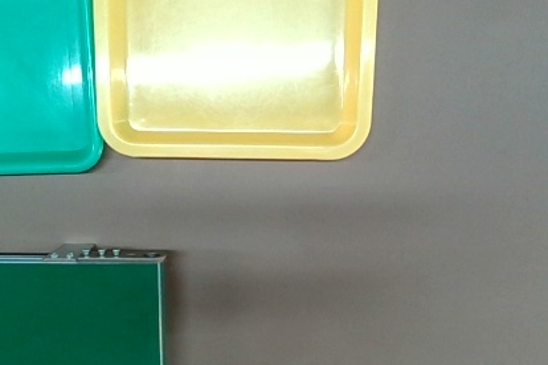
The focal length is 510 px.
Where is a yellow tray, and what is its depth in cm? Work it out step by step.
Pixel: (237, 4)
Edge pixels: (95, 29), (375, 29)
Size in the image = 375 − 95 = 280 px
Actual size ≈ 26.3 cm
Distance from the camera = focal length × actual size / size in the image = 510 × 26.3 / 280 = 47.9 cm
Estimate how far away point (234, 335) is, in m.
0.56
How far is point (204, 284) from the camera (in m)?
0.55
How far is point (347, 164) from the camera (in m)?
0.53
